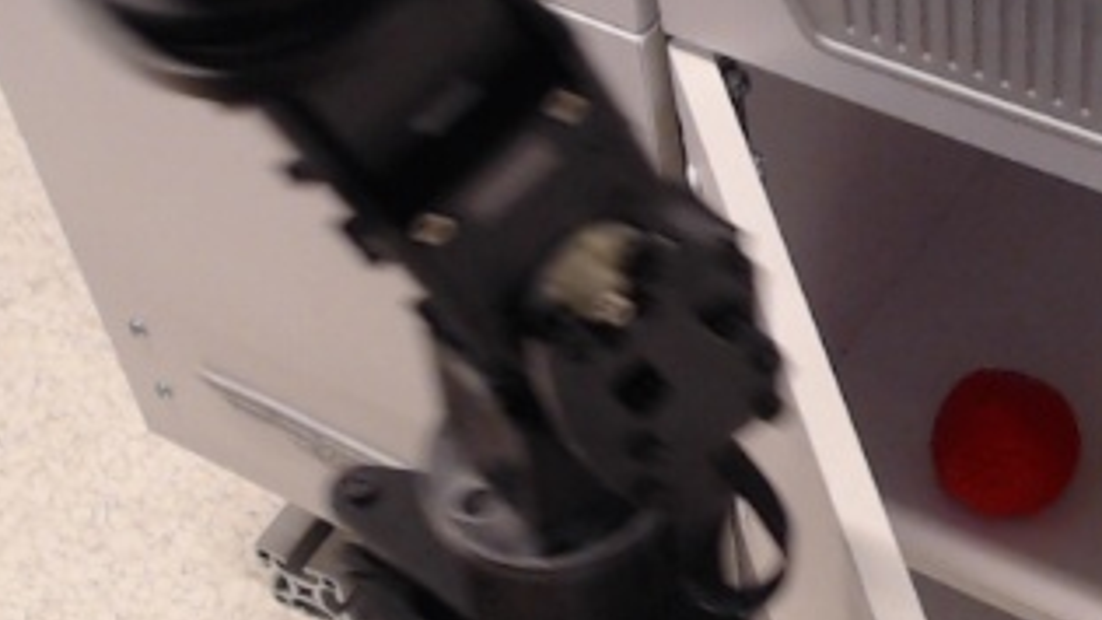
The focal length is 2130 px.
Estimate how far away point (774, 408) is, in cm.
33.4
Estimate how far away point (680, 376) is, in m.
0.309
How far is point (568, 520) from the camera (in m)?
0.329
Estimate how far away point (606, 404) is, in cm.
30.0
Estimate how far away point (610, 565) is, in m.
0.335
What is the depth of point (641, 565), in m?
0.359
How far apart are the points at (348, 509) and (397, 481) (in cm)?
1.0
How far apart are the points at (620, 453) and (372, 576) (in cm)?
10.6
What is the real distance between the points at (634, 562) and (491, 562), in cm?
3.2
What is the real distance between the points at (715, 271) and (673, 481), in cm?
3.3
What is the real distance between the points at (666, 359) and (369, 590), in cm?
12.0
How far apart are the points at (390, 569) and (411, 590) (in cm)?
0.6
